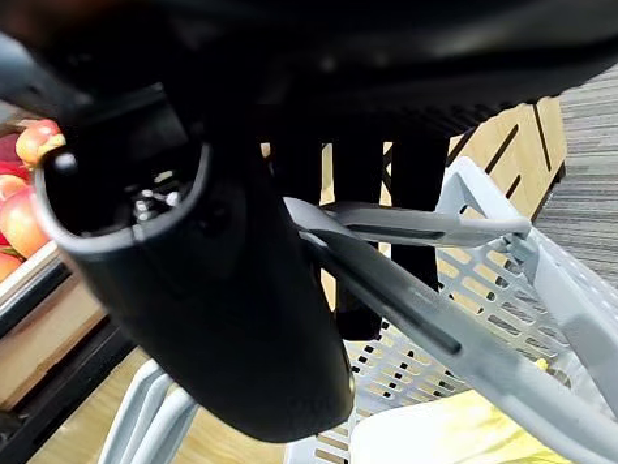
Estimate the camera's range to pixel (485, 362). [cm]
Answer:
7.9cm
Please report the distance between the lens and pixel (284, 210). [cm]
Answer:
6.3cm
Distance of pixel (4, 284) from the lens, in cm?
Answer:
26.6cm
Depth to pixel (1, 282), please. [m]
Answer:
0.278m
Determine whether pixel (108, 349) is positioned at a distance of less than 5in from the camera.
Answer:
No
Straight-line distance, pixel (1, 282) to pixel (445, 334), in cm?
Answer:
31.0cm
